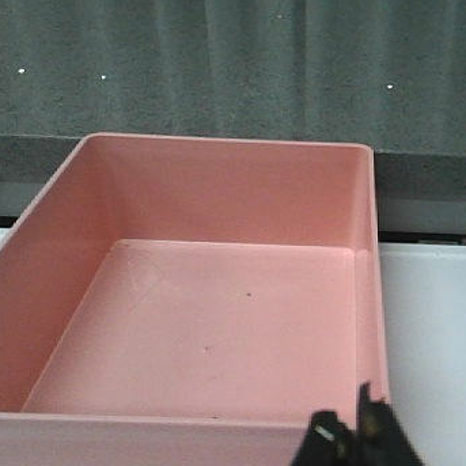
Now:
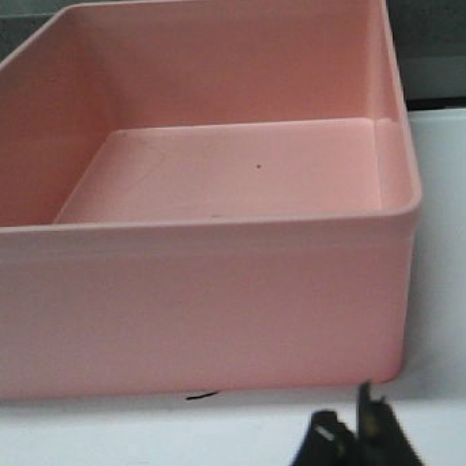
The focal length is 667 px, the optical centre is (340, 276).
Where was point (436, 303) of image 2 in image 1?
hidden
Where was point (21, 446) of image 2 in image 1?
out of view
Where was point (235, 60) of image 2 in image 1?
[235, 192]
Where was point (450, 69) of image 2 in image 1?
[425, 212]
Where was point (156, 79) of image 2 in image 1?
[162, 201]
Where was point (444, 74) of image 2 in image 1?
[420, 214]
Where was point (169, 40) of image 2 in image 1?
[178, 171]
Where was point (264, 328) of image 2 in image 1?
out of view
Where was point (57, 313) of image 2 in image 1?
out of view
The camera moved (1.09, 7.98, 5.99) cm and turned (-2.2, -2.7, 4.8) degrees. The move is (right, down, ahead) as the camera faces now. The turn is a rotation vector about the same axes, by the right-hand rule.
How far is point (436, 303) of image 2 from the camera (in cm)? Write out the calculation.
Same point in image 1: hidden, so can't triangulate
Estimated depth ≈ 36.3 cm
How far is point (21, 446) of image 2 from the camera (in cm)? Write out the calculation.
Same point in image 1: out of view, so can't triangulate
Estimated depth ≈ 30.2 cm
